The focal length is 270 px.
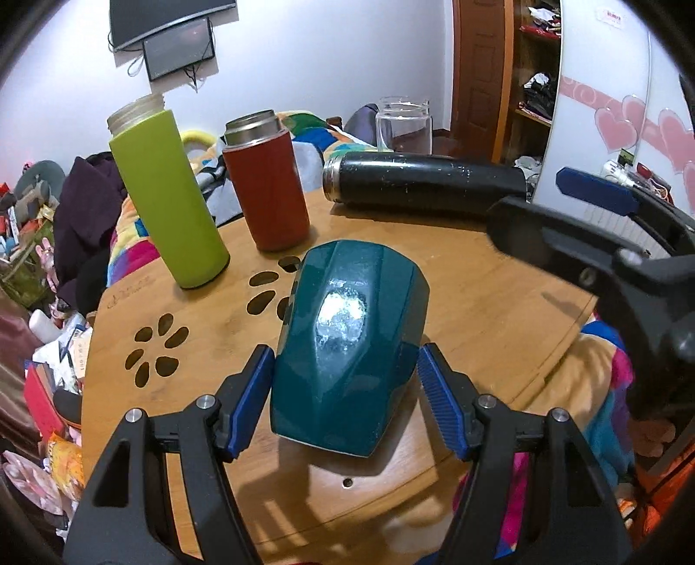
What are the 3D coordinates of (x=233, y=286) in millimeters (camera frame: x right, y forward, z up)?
(-105, 229, -5)

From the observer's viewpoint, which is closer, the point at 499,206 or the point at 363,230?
the point at 499,206

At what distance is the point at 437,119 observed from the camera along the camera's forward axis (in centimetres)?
211.2

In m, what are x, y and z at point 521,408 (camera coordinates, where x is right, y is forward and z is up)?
(0.108, 0.126, -0.079)

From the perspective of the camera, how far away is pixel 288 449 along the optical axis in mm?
127

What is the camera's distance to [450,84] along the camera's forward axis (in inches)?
72.55

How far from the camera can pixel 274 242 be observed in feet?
0.810

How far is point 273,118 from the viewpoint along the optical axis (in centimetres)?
18.8

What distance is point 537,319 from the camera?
0.552 feet

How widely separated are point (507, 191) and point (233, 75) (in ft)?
5.622

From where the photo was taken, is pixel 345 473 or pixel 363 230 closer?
pixel 345 473

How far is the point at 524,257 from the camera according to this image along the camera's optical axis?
7.1 centimetres

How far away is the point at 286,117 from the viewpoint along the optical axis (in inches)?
31.85

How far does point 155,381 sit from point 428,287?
0.692ft

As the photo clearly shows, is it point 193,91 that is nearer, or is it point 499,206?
point 499,206

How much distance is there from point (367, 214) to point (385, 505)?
0.264 m

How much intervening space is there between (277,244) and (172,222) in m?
0.103

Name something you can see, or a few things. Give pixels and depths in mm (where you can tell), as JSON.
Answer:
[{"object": "teal cup", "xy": [350, 367], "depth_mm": 96}, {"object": "desk", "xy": [478, 304], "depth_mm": 185}, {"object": "clear glass jar", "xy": [404, 126]}]
